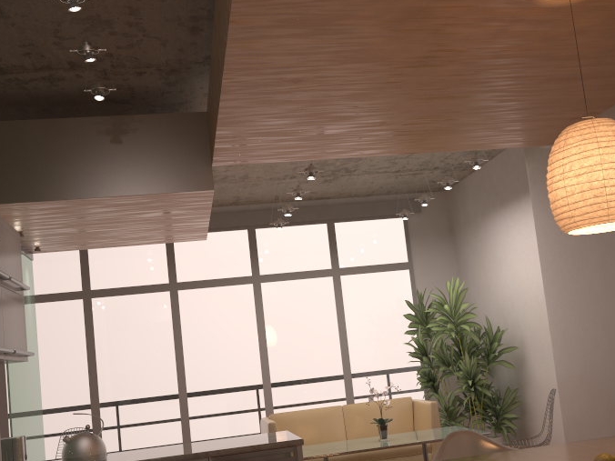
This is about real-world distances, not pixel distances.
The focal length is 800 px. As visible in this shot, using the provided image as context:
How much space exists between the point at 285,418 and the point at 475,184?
11.8ft

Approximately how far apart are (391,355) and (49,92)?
19.3 feet

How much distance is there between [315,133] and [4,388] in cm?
606

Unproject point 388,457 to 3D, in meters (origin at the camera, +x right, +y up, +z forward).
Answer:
(0.83, -2.32, 8.08)

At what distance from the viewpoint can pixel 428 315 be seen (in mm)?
9870

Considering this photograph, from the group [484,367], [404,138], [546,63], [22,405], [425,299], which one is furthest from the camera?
[425,299]

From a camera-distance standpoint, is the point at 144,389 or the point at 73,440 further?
the point at 144,389

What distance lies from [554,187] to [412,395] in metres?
7.23

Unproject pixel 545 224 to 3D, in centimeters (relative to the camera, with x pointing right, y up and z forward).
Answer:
(189, 5, 632)

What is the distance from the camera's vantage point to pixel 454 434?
15.0ft

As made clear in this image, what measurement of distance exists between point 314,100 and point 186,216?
235cm

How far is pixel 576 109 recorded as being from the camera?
5.24m

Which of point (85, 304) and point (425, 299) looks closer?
point (85, 304)

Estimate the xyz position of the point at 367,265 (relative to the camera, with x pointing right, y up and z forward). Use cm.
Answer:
(78, -46, 1031)

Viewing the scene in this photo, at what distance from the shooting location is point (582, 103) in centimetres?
510

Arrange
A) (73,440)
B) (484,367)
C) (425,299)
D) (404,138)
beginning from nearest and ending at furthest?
(73,440)
(404,138)
(484,367)
(425,299)

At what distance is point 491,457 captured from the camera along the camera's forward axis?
369 cm

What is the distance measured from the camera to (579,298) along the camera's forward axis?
19.2 ft

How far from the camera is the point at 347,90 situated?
442 centimetres

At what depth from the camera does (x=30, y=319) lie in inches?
281

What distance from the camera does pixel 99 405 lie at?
31.3 ft

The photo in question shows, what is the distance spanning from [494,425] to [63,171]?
5465mm
